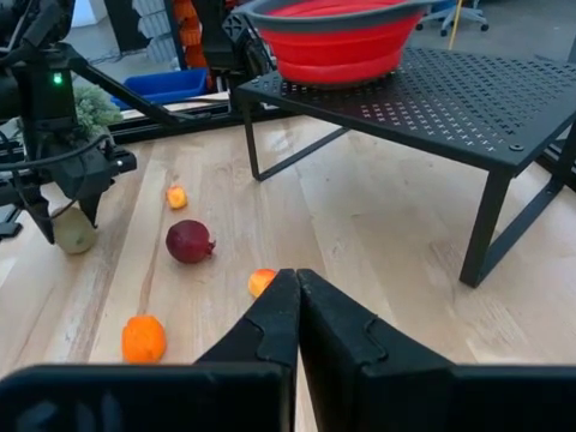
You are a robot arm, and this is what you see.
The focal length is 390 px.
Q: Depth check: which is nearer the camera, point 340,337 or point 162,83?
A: point 340,337
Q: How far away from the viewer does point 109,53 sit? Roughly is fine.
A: 4.42 meters
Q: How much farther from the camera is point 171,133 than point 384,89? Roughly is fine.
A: 0.29 meters
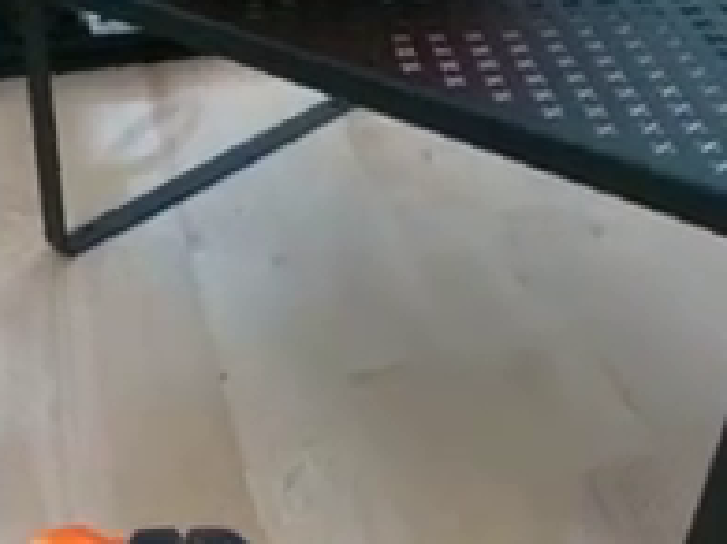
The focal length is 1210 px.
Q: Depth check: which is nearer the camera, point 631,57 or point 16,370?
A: point 631,57
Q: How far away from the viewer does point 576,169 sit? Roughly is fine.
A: 0.35 meters
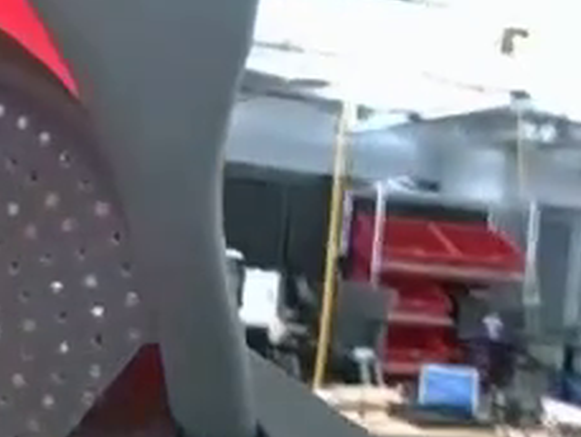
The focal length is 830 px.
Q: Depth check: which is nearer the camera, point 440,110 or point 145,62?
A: point 145,62
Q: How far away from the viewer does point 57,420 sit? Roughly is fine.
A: 0.15 meters
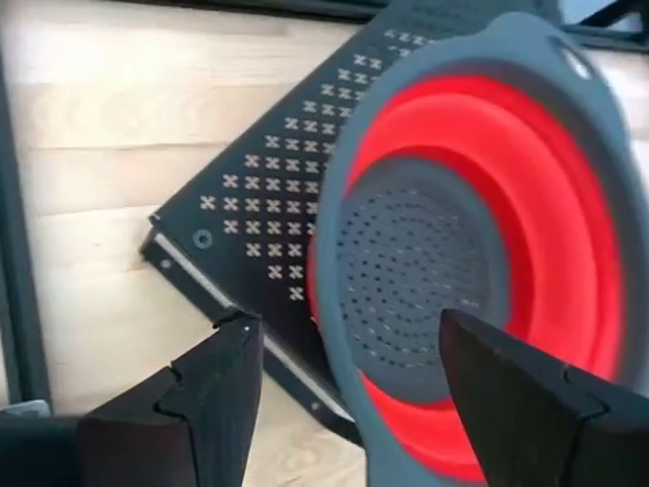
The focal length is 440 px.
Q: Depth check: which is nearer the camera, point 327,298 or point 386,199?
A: point 327,298
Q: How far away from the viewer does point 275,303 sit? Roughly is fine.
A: 0.22 meters
